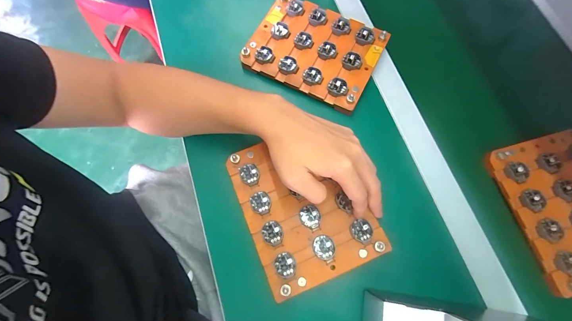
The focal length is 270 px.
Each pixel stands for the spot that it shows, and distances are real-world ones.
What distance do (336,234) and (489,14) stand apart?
59.44 inches

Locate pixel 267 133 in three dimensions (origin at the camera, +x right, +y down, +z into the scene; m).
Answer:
(-0.020, -0.028, 0.289)

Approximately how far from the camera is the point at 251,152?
36.0 centimetres

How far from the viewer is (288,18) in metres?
0.433

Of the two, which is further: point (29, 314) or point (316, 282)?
point (316, 282)

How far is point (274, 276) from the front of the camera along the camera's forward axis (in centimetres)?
31.1

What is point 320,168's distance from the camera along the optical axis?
26.5 centimetres

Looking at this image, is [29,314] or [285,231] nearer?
[29,314]

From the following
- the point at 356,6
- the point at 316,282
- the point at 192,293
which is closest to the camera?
the point at 316,282

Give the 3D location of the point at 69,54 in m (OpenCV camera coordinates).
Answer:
(-0.255, -0.125, 0.326)

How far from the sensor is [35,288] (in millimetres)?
210

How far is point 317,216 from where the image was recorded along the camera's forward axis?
1.084 feet

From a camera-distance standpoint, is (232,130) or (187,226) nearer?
(232,130)

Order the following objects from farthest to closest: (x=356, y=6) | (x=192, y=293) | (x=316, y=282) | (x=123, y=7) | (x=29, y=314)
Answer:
(x=123, y=7) > (x=356, y=6) > (x=192, y=293) > (x=316, y=282) > (x=29, y=314)

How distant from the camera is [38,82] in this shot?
0.916 feet

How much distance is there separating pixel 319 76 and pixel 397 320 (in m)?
0.307

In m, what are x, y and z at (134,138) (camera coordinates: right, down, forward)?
(-0.705, -0.100, 1.280)

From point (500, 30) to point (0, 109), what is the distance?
5.552 feet

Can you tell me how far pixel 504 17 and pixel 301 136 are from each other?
1.479 m

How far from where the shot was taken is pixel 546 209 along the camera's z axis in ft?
1.131

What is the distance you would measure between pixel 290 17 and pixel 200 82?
7.81 inches

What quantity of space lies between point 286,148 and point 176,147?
3.529ft

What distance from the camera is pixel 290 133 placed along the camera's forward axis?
0.282 meters
